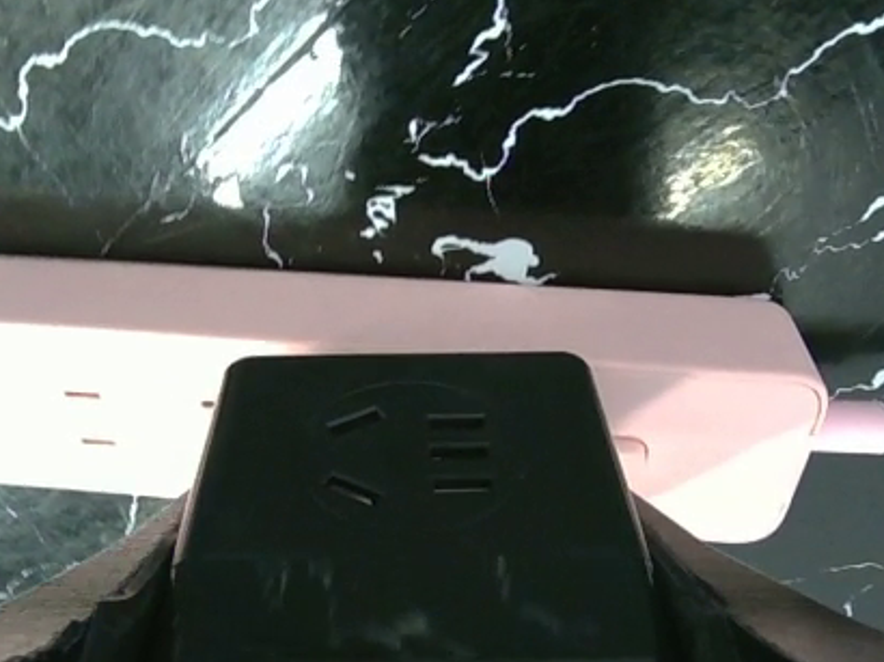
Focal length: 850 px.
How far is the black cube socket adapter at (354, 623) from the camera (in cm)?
9.5
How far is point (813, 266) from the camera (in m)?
0.159
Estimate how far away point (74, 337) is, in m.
0.155
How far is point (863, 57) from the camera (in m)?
0.134
